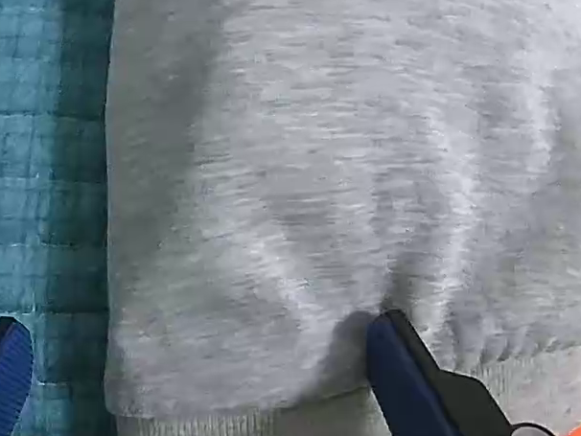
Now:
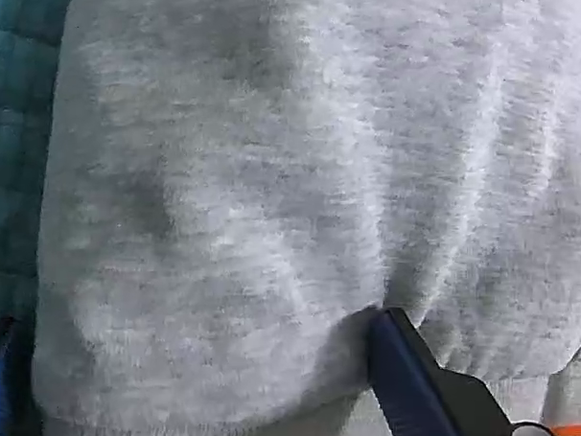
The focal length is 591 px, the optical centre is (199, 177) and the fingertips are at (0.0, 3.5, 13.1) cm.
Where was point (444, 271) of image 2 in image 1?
[457, 260]
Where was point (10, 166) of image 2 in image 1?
[93, 226]
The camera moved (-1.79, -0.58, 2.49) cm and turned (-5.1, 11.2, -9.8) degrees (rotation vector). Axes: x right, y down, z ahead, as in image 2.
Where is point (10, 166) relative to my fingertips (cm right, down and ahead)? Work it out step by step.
Match in image 1: (93, 226)
Lens distortion: too large to triangulate
Depth ~ 12.7 cm
Right of the camera ~ -4.2 cm
Down from the camera ~ -0.3 cm
From the fingertips = (right, down, depth) - fingertips = (-4.2, -0.3, 12.7) - (0.0, 3.5, 13.1) = (-4.2, -3.8, -0.4) cm
Between the fingers? no
